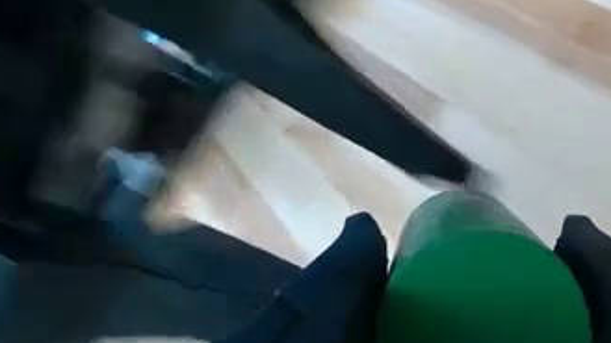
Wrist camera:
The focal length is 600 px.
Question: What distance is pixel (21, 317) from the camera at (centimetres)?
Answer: 11.8

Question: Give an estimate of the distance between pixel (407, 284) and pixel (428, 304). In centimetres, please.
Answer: 0.4

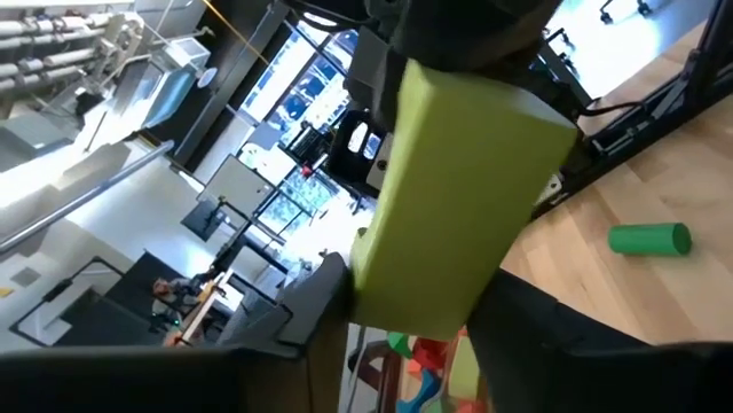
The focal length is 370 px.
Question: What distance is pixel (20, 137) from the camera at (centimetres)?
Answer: 261.3

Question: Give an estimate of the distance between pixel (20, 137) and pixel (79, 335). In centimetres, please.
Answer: 173.0

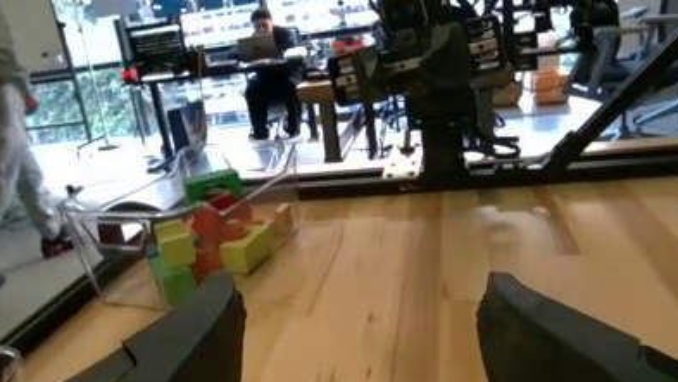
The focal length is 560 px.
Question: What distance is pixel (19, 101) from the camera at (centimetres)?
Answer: 252.3

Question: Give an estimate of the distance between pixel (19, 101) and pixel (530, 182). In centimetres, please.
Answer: 252.3

